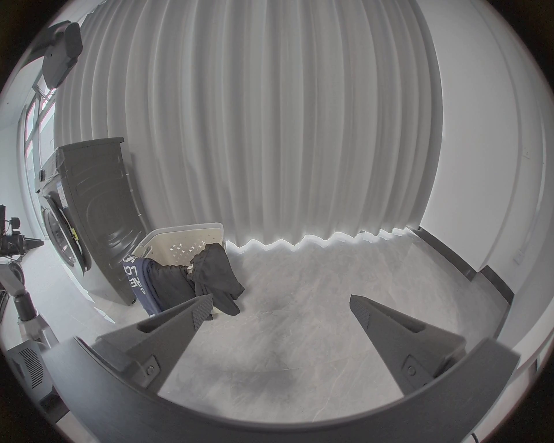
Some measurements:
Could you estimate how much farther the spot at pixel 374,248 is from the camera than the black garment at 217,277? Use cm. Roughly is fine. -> 58 cm.
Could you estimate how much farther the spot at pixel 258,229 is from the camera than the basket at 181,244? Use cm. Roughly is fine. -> 38 cm.
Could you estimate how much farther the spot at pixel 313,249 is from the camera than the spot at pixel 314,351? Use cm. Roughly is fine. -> 58 cm.
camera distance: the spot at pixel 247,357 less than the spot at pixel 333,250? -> Yep
